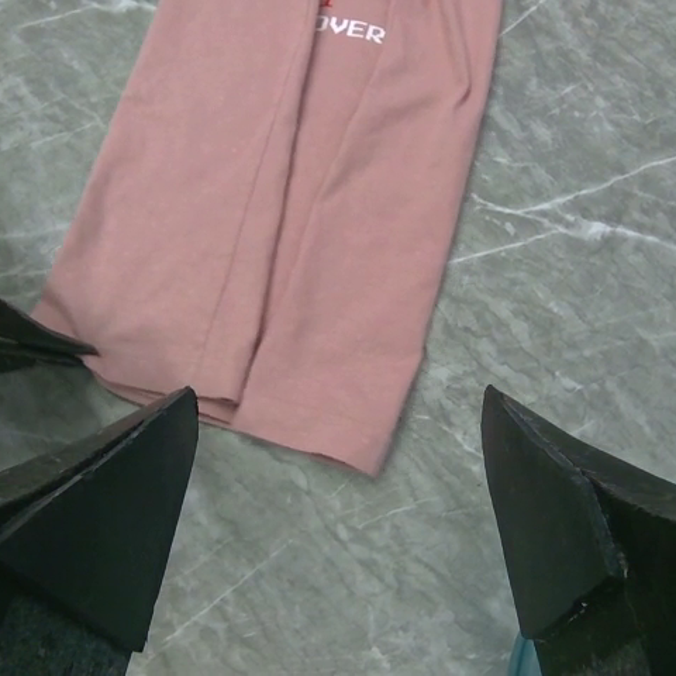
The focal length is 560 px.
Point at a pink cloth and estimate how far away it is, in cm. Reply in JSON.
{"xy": [252, 257], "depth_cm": 36.0}
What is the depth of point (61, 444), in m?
0.335
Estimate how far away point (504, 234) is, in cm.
35.8
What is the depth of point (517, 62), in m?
0.391
